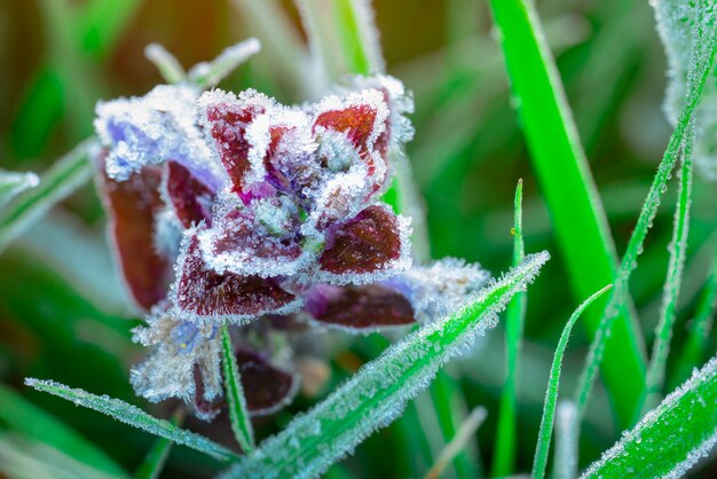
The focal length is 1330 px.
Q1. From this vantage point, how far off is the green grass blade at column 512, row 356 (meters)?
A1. The green grass blade at column 512, row 356 sits about 0.135 meters away.

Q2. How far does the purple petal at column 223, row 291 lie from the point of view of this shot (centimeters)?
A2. Its depth is about 11.9 centimeters.

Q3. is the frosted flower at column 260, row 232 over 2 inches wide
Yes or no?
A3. no

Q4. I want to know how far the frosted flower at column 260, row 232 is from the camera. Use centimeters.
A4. The camera is 11.8 centimeters from the frosted flower at column 260, row 232.

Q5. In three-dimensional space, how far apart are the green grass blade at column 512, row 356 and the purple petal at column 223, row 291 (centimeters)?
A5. Around 3.3 centimeters.

